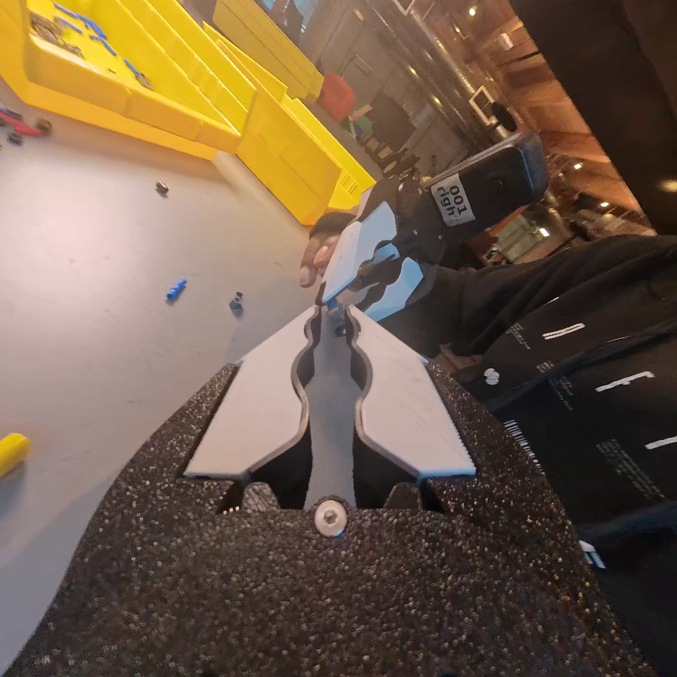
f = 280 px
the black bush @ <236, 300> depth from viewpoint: 0.24 meters
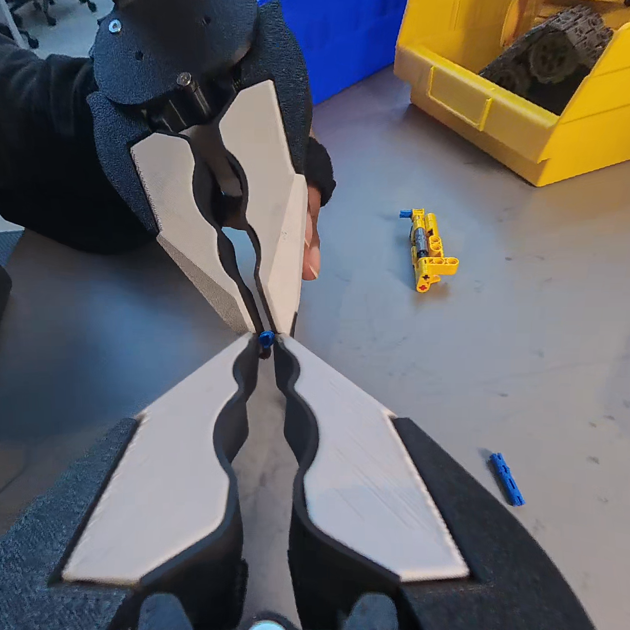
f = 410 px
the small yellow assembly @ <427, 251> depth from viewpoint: 0.29 meters
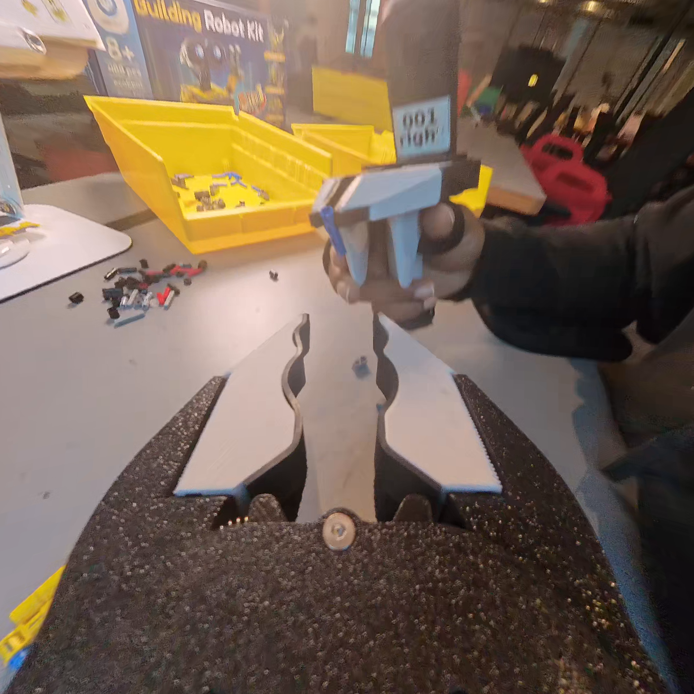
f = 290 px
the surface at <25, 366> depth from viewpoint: 0.21 meters
